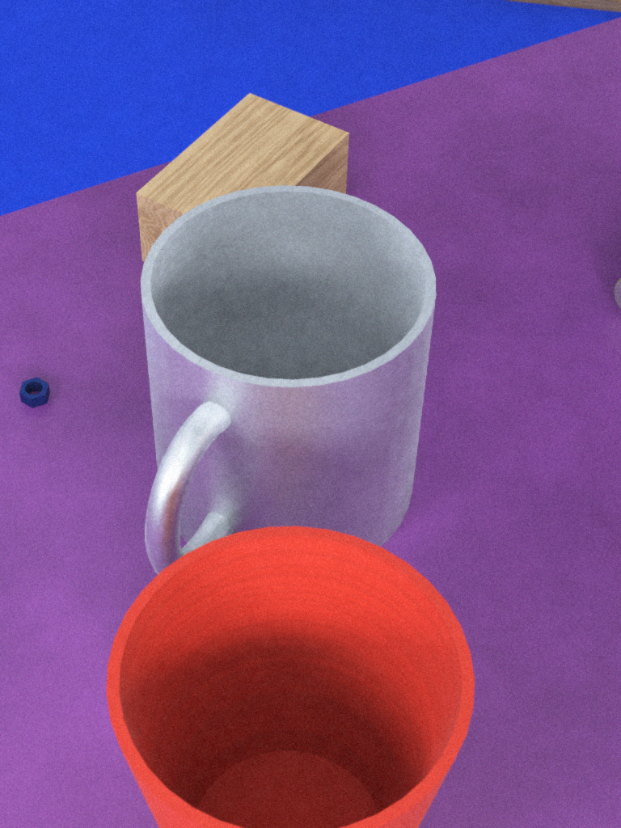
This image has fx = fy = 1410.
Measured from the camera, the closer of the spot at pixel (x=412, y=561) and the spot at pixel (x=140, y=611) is the spot at pixel (x=140, y=611).
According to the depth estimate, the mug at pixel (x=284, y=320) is 0.49 m from the camera.
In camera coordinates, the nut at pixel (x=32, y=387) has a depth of 0.51 m.
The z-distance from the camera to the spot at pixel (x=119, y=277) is 0.56 m.
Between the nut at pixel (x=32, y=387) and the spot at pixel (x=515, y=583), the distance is 0.19 m.
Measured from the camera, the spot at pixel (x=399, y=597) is 0.36 m away.
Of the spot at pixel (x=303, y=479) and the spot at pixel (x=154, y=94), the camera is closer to the spot at pixel (x=303, y=479).
